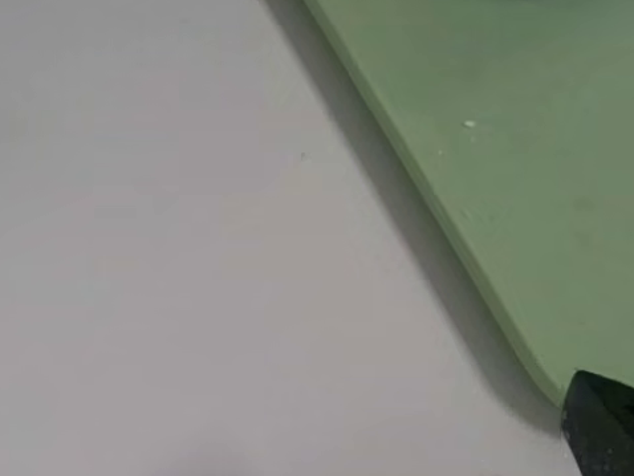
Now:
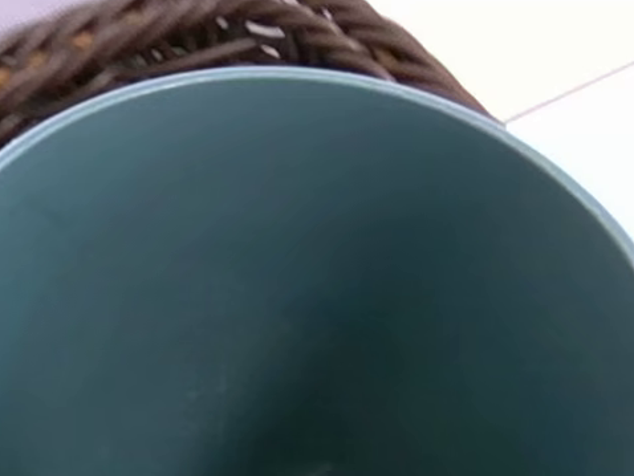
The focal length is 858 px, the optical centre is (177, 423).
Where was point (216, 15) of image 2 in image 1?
out of view
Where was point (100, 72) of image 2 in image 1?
out of view
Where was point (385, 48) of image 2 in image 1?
out of view
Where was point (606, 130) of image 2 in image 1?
out of view
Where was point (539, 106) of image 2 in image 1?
out of view
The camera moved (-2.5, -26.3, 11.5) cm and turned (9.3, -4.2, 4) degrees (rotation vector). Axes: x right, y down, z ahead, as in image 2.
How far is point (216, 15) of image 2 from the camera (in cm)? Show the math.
In image 1: out of view, so can't triangulate
Depth ≈ 18.8 cm
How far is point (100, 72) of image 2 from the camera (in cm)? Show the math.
In image 1: out of view, so can't triangulate
Depth ≈ 19.2 cm
